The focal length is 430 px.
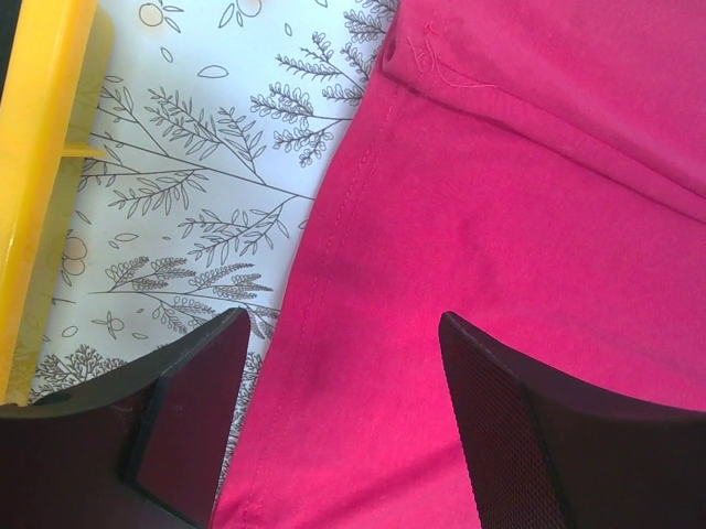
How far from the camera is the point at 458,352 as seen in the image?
0.123 m

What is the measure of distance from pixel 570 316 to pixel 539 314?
0.055ft

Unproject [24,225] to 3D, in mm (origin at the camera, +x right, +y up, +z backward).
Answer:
(-90, 12, -121)

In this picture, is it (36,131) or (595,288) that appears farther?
(595,288)

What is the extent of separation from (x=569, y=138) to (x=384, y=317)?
0.367 feet

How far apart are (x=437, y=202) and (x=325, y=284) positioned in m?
0.060

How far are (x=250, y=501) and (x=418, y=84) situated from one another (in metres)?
0.210

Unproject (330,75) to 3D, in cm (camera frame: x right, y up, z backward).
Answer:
(-0.6, 7.8, -17.4)

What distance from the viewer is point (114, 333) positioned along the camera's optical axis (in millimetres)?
189

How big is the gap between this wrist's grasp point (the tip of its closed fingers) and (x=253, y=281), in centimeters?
5.8

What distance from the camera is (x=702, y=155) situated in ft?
0.644

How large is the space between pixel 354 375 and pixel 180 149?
0.125 m

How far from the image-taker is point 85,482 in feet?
0.198

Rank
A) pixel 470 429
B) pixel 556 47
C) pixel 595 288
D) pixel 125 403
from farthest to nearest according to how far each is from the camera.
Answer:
pixel 595 288 → pixel 556 47 → pixel 470 429 → pixel 125 403

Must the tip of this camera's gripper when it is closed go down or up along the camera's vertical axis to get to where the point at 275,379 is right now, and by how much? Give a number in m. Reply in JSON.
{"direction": "down", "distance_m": 0.034}

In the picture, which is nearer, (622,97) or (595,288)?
(622,97)

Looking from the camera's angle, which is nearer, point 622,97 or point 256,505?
point 622,97

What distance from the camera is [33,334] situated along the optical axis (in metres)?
0.181

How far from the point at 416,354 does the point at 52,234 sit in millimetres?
162

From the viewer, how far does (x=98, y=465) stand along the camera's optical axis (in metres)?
0.062

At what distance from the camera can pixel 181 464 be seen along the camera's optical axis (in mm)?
93

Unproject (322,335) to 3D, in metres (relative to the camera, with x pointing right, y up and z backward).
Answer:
(-0.010, -0.030, -0.197)

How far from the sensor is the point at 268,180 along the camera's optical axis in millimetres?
181

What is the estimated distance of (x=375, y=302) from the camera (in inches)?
7.71

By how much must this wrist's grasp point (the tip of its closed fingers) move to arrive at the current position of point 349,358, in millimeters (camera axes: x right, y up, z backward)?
(4, -24, -51)

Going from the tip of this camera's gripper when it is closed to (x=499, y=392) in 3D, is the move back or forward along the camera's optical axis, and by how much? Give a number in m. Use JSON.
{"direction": "back", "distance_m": 0.060}

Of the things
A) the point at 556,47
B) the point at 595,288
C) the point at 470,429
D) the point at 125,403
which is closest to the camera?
the point at 125,403
